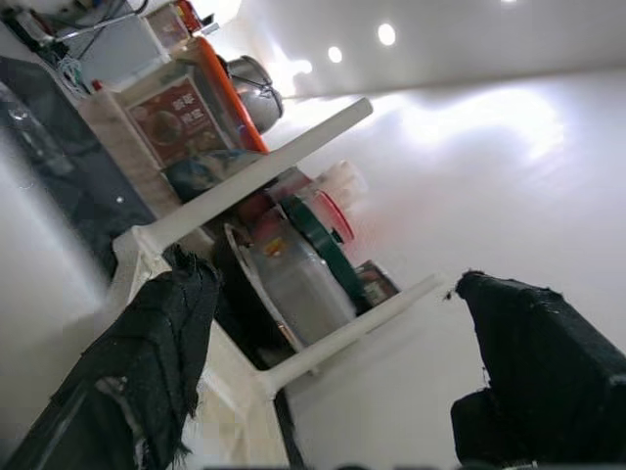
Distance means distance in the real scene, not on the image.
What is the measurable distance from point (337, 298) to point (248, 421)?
0.40 metres

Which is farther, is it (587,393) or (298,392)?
(298,392)

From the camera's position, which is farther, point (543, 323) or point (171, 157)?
point (171, 157)

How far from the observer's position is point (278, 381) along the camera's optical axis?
2.211 feet

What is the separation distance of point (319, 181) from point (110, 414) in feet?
4.27

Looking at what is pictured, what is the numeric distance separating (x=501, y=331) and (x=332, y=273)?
2.728ft

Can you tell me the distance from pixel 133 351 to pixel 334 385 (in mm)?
875

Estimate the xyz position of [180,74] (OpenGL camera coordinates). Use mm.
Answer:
(-353, 413, -1023)

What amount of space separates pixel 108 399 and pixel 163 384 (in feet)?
0.04

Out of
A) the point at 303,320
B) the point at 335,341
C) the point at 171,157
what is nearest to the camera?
the point at 335,341

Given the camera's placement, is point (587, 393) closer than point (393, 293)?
Yes

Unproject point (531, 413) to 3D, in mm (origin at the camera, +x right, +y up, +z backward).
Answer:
(42, -35, -78)

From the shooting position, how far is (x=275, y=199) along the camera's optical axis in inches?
47.64

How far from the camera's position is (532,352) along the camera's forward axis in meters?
0.08

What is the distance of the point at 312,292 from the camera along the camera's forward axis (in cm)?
85.2

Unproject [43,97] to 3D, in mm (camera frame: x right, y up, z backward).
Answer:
(-391, 198, -567)

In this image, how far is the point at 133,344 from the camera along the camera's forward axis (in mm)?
66

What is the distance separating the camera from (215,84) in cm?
104.4

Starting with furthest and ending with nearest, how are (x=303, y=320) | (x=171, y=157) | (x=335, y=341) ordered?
1. (x=171, y=157)
2. (x=303, y=320)
3. (x=335, y=341)

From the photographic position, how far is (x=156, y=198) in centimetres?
104.3

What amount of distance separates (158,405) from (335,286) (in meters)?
0.82

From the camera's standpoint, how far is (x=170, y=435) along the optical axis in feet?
0.24

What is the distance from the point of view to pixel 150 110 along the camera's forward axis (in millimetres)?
1015
